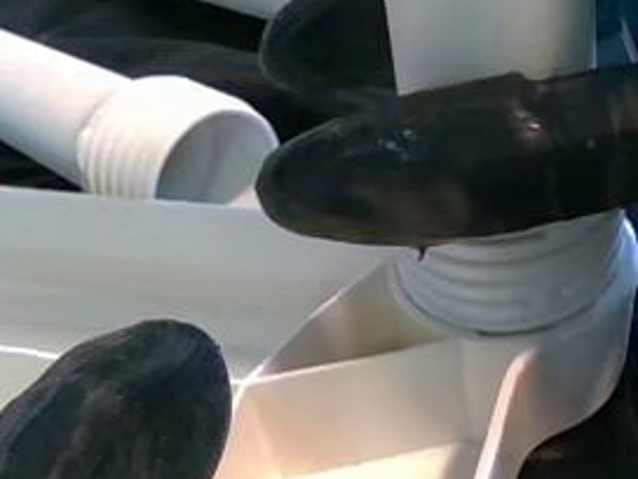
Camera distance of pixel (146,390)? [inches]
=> 3.3 in
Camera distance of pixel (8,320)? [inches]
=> 9.9 in
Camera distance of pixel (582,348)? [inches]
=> 7.3 in
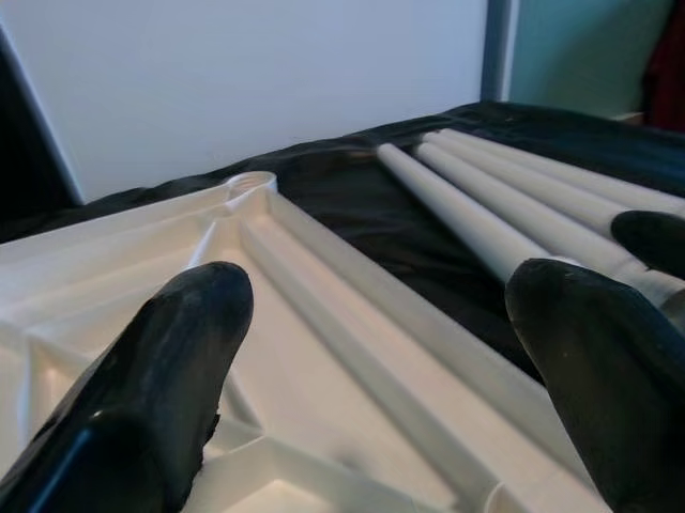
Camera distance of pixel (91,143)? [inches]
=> 22.3 in
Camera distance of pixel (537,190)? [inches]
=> 16.3 in
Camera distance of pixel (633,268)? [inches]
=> 10.7 in
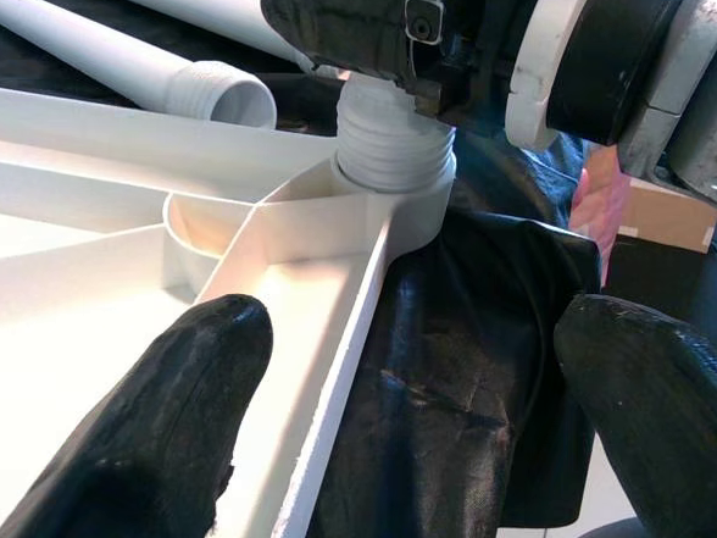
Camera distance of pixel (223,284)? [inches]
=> 6.3 in
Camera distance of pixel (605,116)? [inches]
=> 4.6 in
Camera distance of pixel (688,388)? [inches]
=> 2.5 in
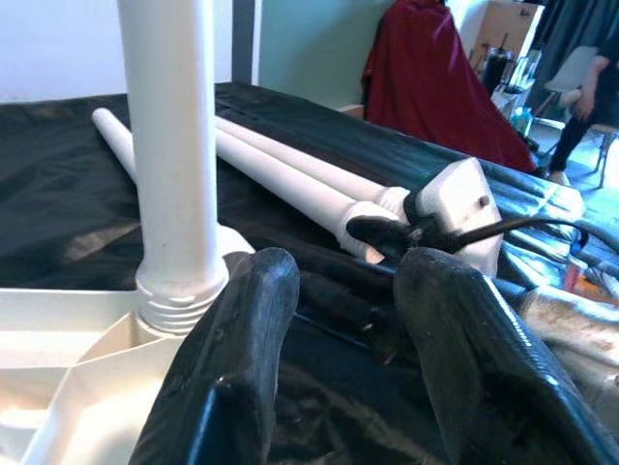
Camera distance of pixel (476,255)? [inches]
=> 9.1 in
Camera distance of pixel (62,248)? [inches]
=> 11.5 in
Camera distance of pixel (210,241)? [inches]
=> 8.2 in
